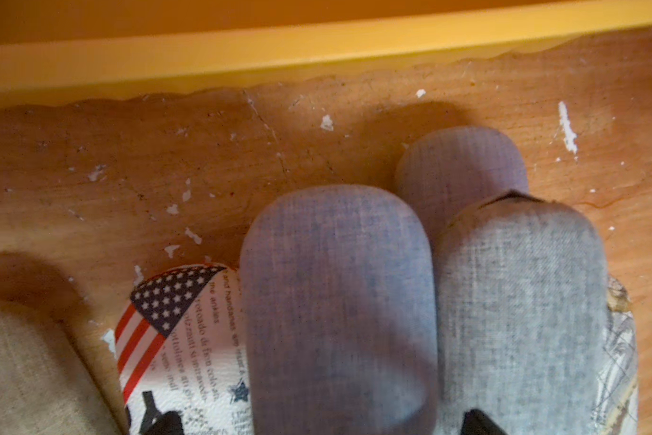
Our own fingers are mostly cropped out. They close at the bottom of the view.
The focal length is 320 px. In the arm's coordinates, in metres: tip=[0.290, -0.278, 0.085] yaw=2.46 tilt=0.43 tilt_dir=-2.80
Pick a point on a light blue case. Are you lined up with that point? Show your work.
Light blue case: at (340, 339)
Going straight down, the gripper lands at: (318, 428)
Gap right in the image ≈ 0.006 m
Gap up in the image ≈ 0.026 m
Image right, in the arm's axes = (cos(yaw), sin(yaw)) = (cos(2.46), sin(2.46)) = (-0.777, 0.630)
Image up, in the arm's axes = (-sin(yaw), cos(yaw)) = (-0.630, -0.777)
Move = gap right × image right + gap up × image up = 0.006 × (-0.777, 0.630) + 0.026 × (-0.630, -0.777) = (-0.021, -0.016) m
New position = tip + move = (0.290, -0.278) + (-0.021, -0.016) = (0.269, -0.294) m
Distance to move = √((-0.021)² + (-0.016)²) = 0.026 m
Lined up (within 0.02 m)? 0.026 ≥ 0.02, so no
